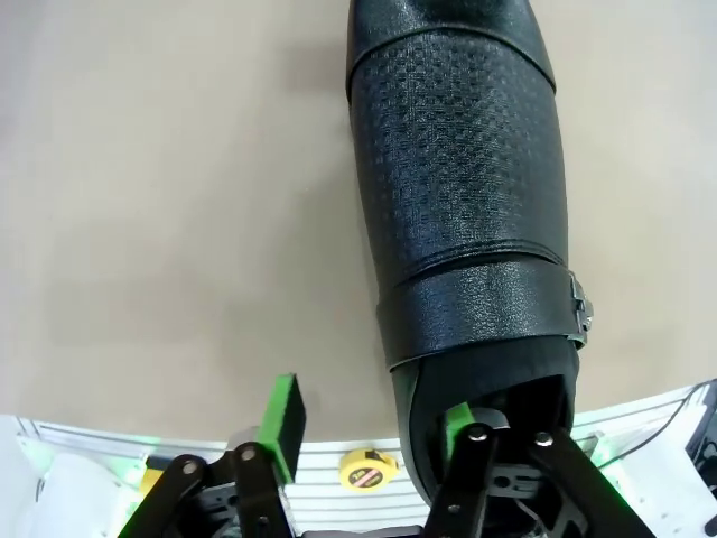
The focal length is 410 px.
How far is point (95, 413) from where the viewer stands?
0.224 meters

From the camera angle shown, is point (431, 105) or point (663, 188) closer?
point (431, 105)

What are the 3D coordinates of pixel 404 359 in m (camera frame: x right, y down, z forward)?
(0.014, 0.025, 0.122)

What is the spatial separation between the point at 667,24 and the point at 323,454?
497 mm

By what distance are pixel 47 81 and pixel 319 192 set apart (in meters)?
0.153

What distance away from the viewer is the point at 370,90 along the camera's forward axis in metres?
0.130

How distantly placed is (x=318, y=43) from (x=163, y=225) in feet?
0.359

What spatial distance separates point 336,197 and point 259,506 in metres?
0.132

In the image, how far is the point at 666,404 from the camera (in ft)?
1.490

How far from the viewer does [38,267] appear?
180 mm

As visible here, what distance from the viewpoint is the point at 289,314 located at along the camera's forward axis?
202 mm

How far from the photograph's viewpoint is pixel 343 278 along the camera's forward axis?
19.6 cm

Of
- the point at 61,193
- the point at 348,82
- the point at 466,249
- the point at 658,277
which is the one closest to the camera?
the point at 466,249

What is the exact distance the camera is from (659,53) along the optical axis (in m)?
0.153

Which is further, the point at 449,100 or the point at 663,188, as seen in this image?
the point at 663,188

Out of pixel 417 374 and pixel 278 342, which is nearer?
pixel 417 374

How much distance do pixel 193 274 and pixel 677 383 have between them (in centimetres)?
36.1

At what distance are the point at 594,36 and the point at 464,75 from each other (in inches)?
3.95

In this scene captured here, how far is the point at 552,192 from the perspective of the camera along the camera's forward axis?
0.422 ft

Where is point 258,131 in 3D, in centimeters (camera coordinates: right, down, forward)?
(-4.4, -6.2, 16.5)

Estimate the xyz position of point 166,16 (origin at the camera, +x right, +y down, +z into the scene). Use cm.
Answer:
(-8.4, -11.3, 13.8)

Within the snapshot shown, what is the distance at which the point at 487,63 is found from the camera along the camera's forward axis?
4.72 inches

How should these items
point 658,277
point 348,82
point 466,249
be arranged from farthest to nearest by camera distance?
point 658,277 → point 348,82 → point 466,249
